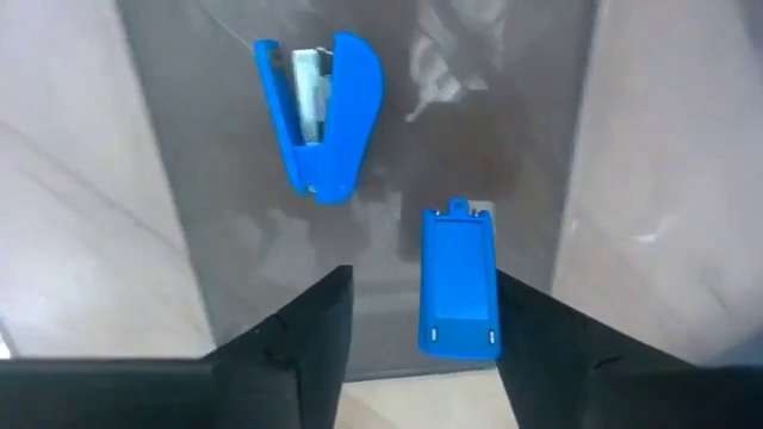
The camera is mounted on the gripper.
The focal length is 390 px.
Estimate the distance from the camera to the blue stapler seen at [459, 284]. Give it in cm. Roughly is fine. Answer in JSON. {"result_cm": 9}
